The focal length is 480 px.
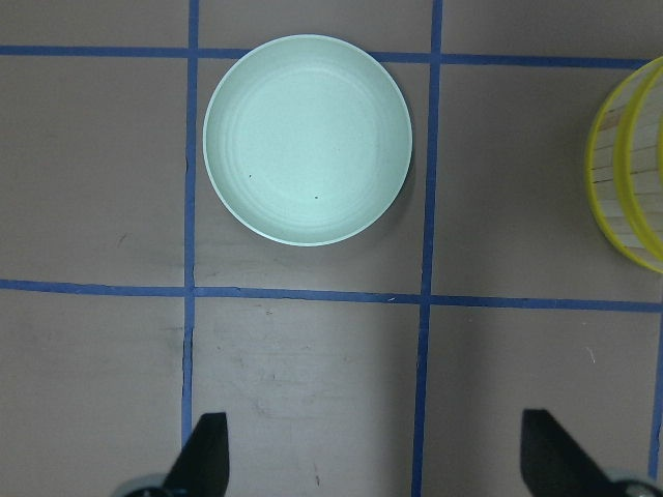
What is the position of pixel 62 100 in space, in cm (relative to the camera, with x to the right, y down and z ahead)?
(-27.9, -15.0, 48.7)

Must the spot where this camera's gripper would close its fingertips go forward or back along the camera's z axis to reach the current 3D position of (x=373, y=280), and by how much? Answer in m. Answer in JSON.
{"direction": "forward", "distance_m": 0.328}

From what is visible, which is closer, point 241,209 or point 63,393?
point 241,209

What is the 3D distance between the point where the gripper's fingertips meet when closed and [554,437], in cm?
5.8

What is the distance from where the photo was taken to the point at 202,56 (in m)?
0.48

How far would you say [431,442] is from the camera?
49.6 cm

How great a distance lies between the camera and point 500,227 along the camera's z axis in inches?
18.97

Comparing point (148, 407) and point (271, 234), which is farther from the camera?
point (148, 407)

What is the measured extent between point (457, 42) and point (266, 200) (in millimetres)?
245

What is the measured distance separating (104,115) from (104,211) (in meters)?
0.10

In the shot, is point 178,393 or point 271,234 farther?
point 178,393

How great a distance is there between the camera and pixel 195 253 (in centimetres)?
49.2

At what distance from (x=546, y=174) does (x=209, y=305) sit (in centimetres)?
36.6

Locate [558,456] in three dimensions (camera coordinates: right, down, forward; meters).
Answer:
(0.057, 0.053, 0.122)

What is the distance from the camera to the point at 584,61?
47.0 cm

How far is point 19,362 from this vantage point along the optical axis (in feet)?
1.65

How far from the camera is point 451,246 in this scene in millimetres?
484

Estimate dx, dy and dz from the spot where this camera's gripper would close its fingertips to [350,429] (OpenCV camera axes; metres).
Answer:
(0.003, 0.130, 0.337)

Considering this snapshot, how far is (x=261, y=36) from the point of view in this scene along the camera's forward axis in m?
0.48

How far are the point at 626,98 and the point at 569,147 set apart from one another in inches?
2.61

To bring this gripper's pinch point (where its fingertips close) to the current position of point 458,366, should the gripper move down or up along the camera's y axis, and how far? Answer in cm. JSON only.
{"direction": "down", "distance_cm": 6.3}

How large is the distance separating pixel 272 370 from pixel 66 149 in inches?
12.20

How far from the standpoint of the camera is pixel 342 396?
0.49m

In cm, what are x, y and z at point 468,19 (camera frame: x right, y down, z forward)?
(13.1, -22.5, 47.1)

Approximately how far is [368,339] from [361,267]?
74mm
